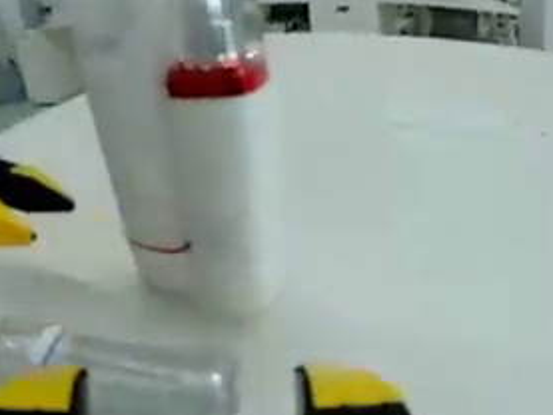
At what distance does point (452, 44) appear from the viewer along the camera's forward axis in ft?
2.877

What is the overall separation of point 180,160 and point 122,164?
1.21 inches

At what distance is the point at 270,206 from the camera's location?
19.3cm

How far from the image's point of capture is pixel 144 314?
23.0 cm

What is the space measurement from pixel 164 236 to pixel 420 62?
66.5 centimetres

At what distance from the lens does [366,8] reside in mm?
2068

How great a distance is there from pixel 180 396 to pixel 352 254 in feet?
0.505

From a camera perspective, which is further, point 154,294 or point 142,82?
point 154,294

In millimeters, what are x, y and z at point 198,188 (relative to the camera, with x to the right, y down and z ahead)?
(-34, -8, 180)

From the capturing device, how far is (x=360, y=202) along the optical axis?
327 mm

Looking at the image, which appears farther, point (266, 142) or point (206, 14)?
point (266, 142)

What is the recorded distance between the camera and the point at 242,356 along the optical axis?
0.667 ft

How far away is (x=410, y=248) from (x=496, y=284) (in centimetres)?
6.5

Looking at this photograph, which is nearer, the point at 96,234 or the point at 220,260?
the point at 220,260

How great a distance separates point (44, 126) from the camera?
532mm

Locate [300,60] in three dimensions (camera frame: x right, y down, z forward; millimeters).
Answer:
(52, -273, 753)

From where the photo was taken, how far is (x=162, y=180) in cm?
18.5
